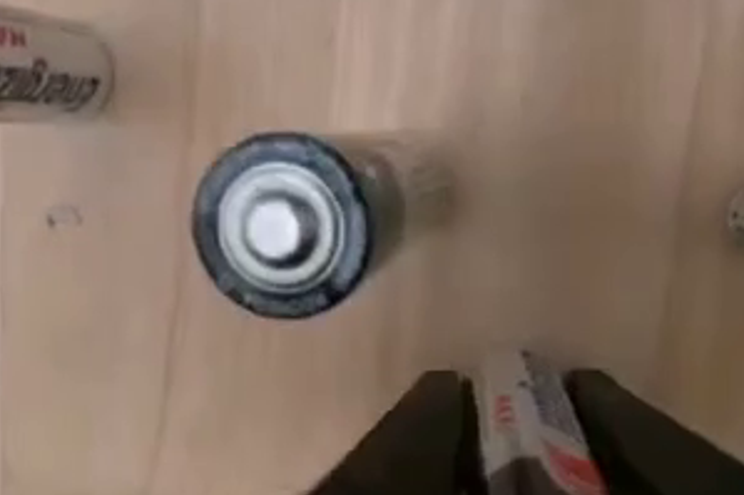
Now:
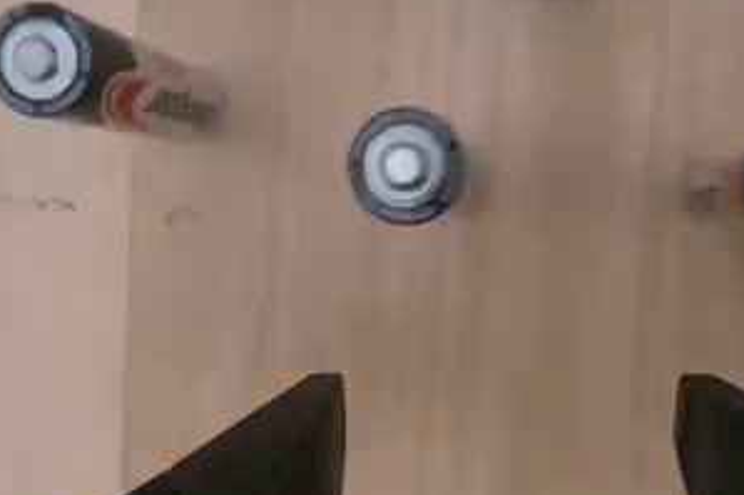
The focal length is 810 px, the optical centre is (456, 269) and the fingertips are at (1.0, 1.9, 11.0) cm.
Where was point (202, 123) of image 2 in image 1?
[79, 100]
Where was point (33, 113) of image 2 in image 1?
out of view
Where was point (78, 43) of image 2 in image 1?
out of view
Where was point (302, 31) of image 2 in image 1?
out of view
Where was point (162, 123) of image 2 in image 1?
[1, 108]
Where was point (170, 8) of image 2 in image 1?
out of view
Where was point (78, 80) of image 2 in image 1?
out of view
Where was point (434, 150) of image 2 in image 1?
[324, 205]
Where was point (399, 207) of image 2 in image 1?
[273, 293]
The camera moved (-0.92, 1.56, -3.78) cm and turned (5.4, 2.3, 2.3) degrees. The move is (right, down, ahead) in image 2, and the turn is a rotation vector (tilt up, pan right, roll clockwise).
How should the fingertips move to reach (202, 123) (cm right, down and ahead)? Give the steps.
Same point in image 1: (79, 100)
Lens distortion: small
With the camera's turn undone = (79, 100) rotated by (-5.4, -2.3, -2.3) degrees = (39, 192)
Parallax in x = 39 - 202 = -163 px
Pixels from centre = 39 - 456 = -417 px
Depth = (focal length · move right - pixels from centre · move ahead) / parallax = (810 · (-0.92) - (-417) · (-3.78)) / (-163) = (-745.2 - 1576.26) / (-163) = -2321.46 / (-163) = 14.2 cm
Right of the camera = (x - centre x) · depth / focal length = (202 - 456) · 14.2 / 810 = -4.5 cm
Down from the camera = (y - centre y) · depth / focal length = (123 - 269) · 14.2 / 810 = -2.6 cm
Offset = (right, down, depth) - fingertips = (-4.5, -2.6, 14.2) - (1.0, 1.9, 11.0) = (-5.5, -4.5, 3.2) cm
Between the fingers? no
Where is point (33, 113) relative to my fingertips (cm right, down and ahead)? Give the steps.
Same point in image 1: out of view, so can't triangulate
Depth by eye ≈ 10.0 cm
Right of the camera = (x - centre x) · depth / focal length = (33 - 456) · 10.0 / 810 = -5.2 cm
Down from the camera = (y - centre y) · depth / focal length = (113 - 269) · 10.0 / 810 = -1.9 cm
Offset = (right, down, depth) - fingertips = (-5.2, -1.9, 10.0) - (1.0, 1.9, 11.0) = (-6.2, -3.8, -1.0) cm
Between the fingers? no
